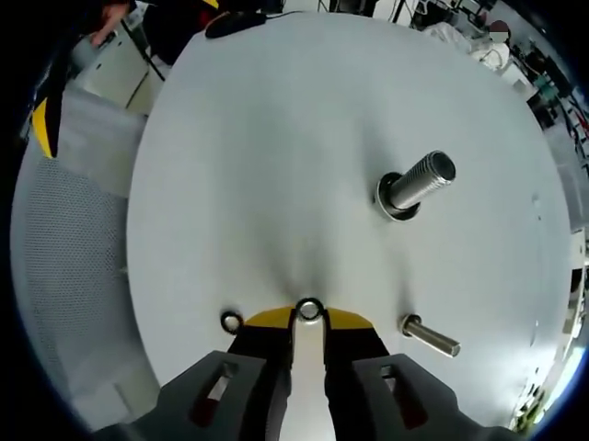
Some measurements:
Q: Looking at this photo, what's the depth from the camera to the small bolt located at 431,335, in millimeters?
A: about 87 mm
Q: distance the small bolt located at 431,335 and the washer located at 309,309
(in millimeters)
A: about 84 mm
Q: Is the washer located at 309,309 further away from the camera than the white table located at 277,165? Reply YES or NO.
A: NO
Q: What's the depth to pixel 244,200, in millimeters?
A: about 139 mm
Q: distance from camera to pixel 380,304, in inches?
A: about 5 in
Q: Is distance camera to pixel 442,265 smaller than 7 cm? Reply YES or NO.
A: NO
